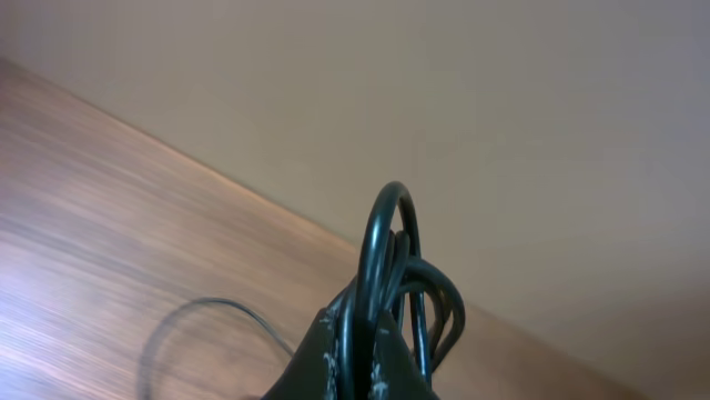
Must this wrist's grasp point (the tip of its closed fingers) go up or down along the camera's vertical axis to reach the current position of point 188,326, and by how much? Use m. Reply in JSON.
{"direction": "down", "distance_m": 0.127}

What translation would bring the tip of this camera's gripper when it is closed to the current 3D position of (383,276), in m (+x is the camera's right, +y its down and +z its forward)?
(0.009, -0.012, 0.011)

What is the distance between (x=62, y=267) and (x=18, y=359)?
10.9 centimetres

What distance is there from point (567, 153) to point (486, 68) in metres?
0.18

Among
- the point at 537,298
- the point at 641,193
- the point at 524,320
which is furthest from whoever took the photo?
the point at 524,320

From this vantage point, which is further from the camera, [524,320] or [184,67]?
[524,320]

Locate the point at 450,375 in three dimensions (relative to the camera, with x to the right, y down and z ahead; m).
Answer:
(0.162, 0.296, 0.608)

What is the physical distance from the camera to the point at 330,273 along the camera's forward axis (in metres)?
0.63

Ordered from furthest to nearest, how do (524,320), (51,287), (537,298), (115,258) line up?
(524,320), (537,298), (115,258), (51,287)

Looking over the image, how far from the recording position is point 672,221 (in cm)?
55.3

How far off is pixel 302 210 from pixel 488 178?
1.103 ft

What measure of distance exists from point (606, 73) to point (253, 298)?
0.56 metres

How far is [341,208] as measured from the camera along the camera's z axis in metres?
0.66

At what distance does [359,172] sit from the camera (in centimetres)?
60.7

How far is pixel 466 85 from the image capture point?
487 mm

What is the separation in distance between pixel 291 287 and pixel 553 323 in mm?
557

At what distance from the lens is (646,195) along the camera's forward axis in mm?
534

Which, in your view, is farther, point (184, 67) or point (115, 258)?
point (184, 67)

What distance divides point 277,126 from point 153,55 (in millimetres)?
213

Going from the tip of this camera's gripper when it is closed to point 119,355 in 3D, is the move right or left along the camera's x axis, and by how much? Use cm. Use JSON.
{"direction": "left", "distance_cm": 26.8}

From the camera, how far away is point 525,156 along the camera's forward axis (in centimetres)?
53.4

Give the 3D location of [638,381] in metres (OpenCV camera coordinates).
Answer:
(0.645, 0.411, 0.810)

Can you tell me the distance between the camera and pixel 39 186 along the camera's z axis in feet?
1.60

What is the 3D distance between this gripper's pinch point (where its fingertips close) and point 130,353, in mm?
432

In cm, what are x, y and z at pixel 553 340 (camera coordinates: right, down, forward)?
(43.1, 30.5, 77.8)

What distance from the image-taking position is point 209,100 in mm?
575

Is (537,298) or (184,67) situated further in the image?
(537,298)
